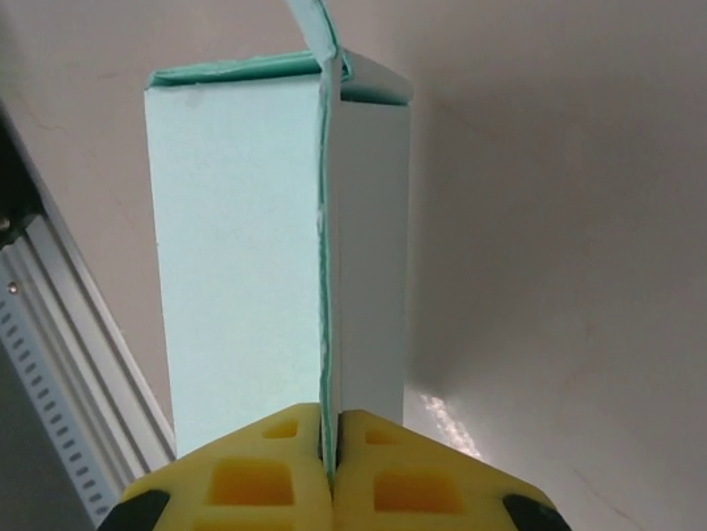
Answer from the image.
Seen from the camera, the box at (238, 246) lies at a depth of 111 mm.
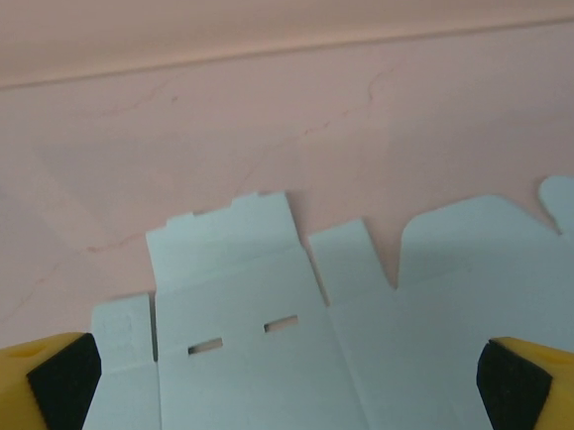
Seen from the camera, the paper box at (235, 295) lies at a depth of 240 mm.
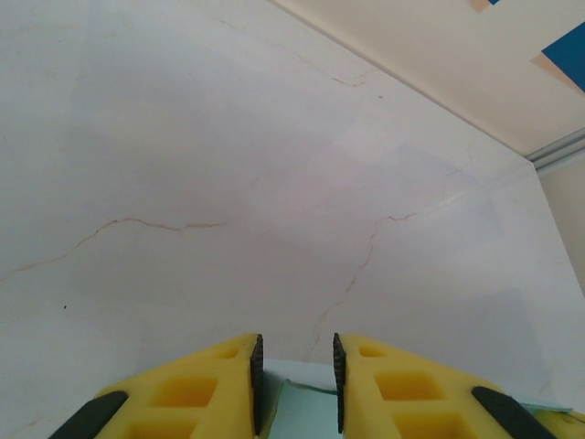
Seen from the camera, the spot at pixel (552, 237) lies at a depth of 606 mm.
